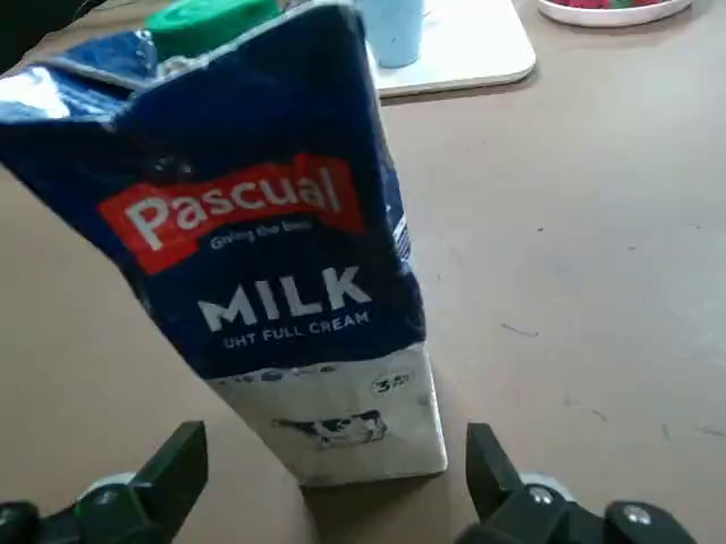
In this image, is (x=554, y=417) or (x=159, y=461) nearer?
(x=159, y=461)

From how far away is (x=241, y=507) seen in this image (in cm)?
21.1

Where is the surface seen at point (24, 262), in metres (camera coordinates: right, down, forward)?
(-0.290, -0.010, 0.371)

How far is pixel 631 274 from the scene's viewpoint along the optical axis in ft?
0.870

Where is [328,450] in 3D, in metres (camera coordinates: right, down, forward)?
(-0.014, 0.070, 0.172)

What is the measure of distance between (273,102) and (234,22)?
3.4cm

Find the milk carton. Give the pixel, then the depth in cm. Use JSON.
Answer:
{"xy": [283, 260], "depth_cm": 10.3}

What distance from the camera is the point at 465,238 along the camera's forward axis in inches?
12.10

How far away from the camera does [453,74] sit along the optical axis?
0.458 metres

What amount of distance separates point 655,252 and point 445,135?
0.658ft

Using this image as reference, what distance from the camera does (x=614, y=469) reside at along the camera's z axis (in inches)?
7.73

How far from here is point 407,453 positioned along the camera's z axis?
0.606 ft

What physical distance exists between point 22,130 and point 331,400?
0.354 ft

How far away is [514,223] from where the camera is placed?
1.017 ft

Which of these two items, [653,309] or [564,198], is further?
[564,198]

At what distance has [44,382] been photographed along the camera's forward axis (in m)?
0.282

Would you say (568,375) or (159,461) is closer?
(159,461)

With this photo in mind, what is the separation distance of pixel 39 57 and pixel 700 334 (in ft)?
3.266
